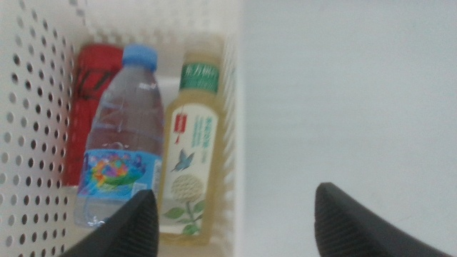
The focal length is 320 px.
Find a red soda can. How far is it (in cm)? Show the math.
Pixel: (90, 100)
Endpoints: (65, 155), (106, 44)
Span in the image = √((106 − 65)² + (155 − 44)²) = 118 px
Physical span ≈ 12.0 cm
Distance = focal length × physical span ÷ span in the image = 320 × 12.0 ÷ 118 = 32.5 cm
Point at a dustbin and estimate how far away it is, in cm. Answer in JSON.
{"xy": [29, 143], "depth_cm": 26.6}
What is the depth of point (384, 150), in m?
0.378
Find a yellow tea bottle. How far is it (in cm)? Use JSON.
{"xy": [194, 143], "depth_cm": 30.3}
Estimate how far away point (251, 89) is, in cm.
40.0
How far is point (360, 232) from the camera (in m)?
0.084
